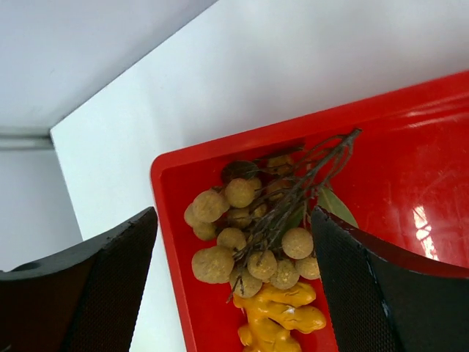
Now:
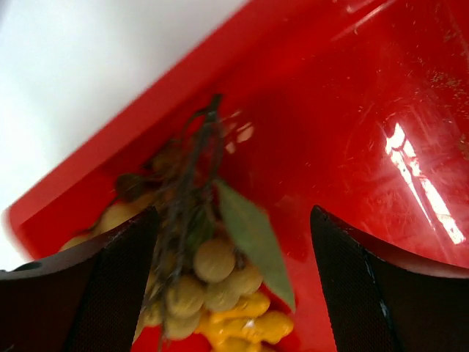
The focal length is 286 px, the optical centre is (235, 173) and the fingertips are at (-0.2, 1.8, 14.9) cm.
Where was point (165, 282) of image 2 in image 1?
[252, 248]
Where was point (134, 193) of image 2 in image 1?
[249, 176]
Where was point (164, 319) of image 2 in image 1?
[239, 276]
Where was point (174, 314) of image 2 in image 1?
[252, 273]
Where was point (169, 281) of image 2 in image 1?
[256, 247]
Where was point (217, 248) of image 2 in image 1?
[305, 234]
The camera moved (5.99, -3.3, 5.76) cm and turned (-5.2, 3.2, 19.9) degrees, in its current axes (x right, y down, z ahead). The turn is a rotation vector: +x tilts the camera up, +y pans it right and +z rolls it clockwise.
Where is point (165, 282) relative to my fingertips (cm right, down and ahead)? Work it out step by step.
In image 1: (252, 248)
Lens distortion: small
With the camera's turn undone = (252, 248) rotated by (5.2, -3.2, -19.9) degrees = (256, 214)
Shift in x = 256 − 165 = 91 px
Pixels from centre = 256 − 235 = 21 px
Depth = (focal length × move right − pixels from centre × move ahead) ÷ shift = (286 × 5.99 − 21 × 5.76) ÷ 91 = (1713.14 − 120.96) ÷ 91 = 1592.18 ÷ 91 = 17.5 cm
Right of the camera = (x − centre x) × depth ÷ focal length = (165 − 235) × 17.5 ÷ 286 = -4.3 cm
Down from the camera = (y − centre y) × depth ÷ focal length = (282 − 173) × 17.5 ÷ 286 = 6.7 cm
Offset = (right, down, depth) − fingertips = (-4.3, 6.7, 17.5) − (-0.2, 1.8, 14.9) = (-4.1, 4.9, 2.6) cm
If I closed now, would that point be between the fingertips? no
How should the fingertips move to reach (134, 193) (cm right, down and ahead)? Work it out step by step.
In image 1: (249, 176)
Lens distortion: small
With the camera's turn undone = (249, 176) rotated by (5.2, -3.2, -19.9) degrees = (229, 148)
Shift in x = 229 − 134 = 95 px
Pixels from centre = 229 − 235 = -6 px
Depth = (focal length × move right − pixels from centre × move ahead) ÷ shift = (286 × 5.99 − (-6) × 5.76) ÷ 95 = (1713.14 − (-34.56)) ÷ 95 = 1747.7 ÷ 95 = 18.4 cm
Right of the camera = (x − centre x) × depth ÷ focal length = (134 − 235) × 18.4 ÷ 286 = -6.5 cm
Down from the camera = (y − centre y) × depth ÷ focal length = (193 − 173) × 18.4 ÷ 286 = 1.3 cm
Offset = (right, down, depth) − fingertips = (-6.5, 1.3, 18.4) − (-0.2, 1.8, 14.9) = (-6.3, -0.5, 3.5) cm
If I closed now, would that point be between the fingertips? no
